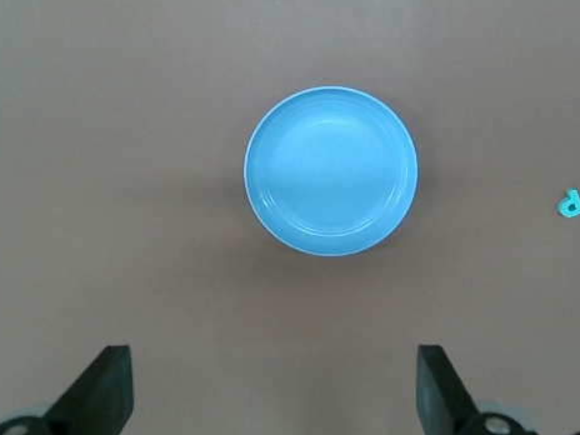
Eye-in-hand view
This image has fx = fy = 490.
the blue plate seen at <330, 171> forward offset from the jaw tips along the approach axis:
0.41 meters
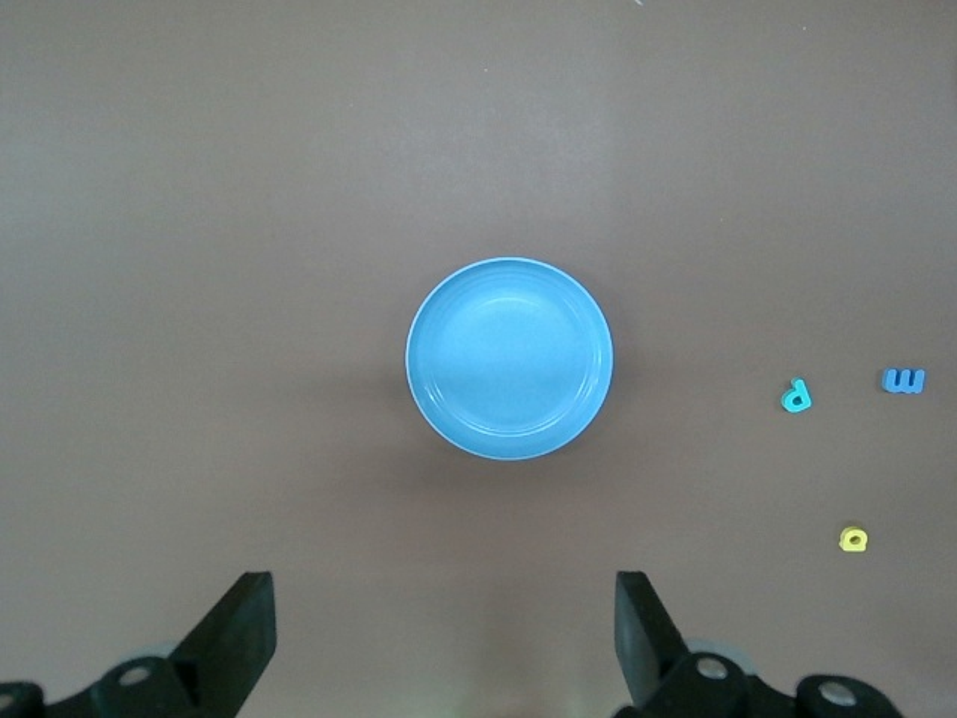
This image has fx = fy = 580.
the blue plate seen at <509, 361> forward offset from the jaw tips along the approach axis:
0.41 meters
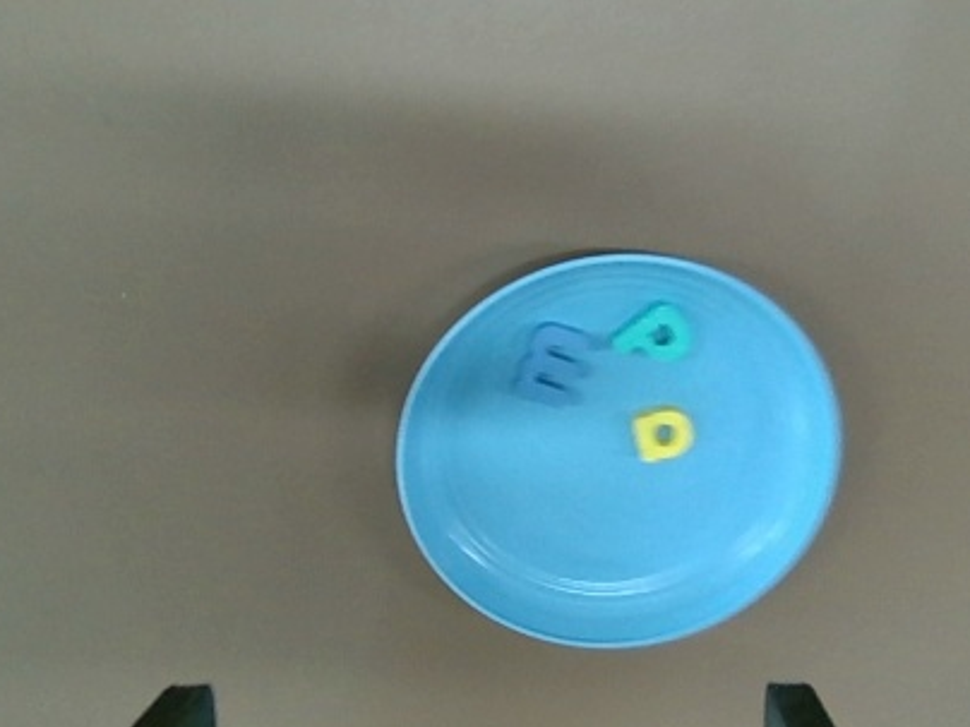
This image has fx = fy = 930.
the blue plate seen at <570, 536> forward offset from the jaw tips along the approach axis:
0.28 meters
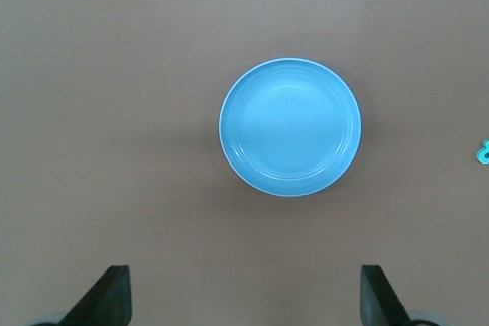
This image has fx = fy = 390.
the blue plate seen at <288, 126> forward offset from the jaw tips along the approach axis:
0.40 meters
